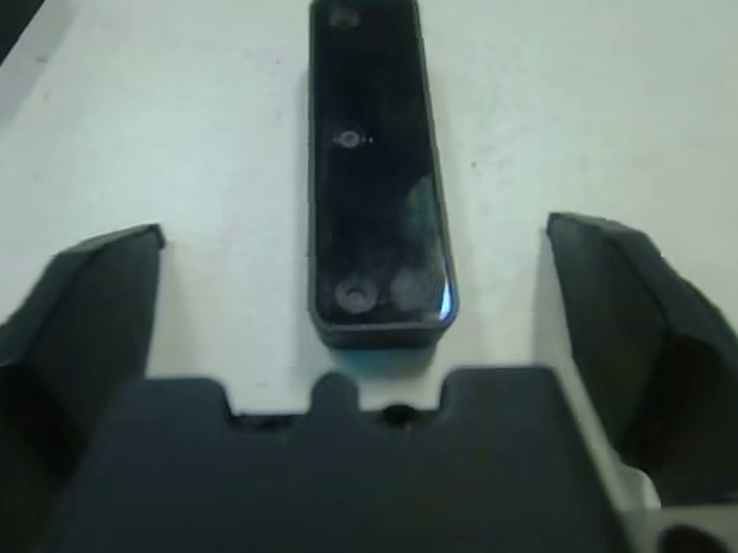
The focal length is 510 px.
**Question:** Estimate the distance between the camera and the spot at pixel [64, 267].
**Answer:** About 82mm from the camera.

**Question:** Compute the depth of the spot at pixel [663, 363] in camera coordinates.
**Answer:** Roughly 76mm from the viewpoint.

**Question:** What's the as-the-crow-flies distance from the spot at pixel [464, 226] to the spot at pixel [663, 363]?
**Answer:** They're about 53mm apart.

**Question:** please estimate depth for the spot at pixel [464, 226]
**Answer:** It's 118mm away.

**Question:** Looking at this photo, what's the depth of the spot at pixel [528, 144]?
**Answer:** I'd say 128mm.

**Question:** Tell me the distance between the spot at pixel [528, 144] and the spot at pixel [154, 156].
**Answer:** approx 93mm

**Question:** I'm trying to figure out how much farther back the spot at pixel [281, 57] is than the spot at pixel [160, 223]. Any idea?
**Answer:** The spot at pixel [281, 57] sits 22mm further back.

